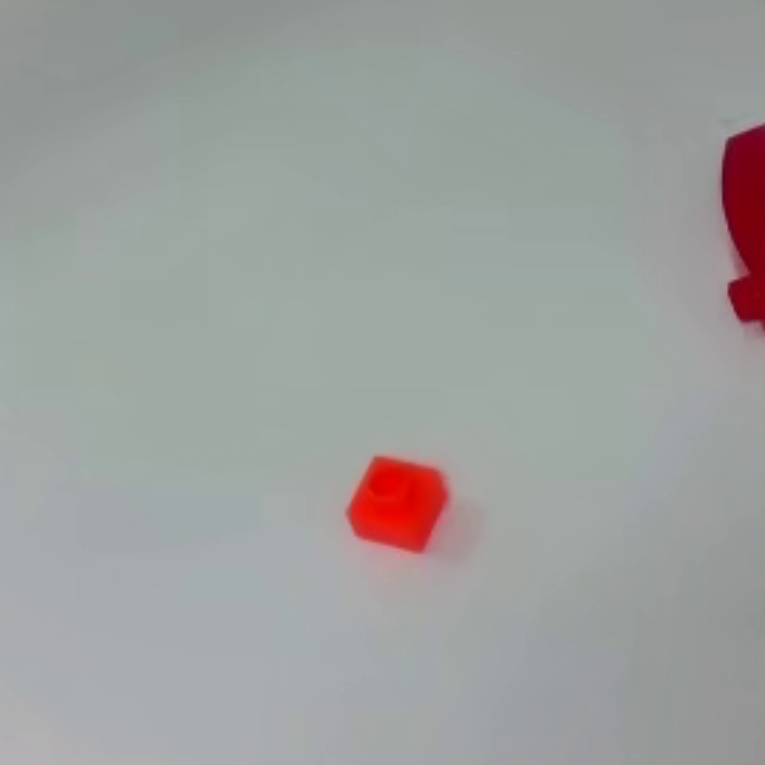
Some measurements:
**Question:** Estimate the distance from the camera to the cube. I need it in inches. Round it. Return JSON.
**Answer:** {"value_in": 14}

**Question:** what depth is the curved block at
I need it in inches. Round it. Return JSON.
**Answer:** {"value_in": 14}

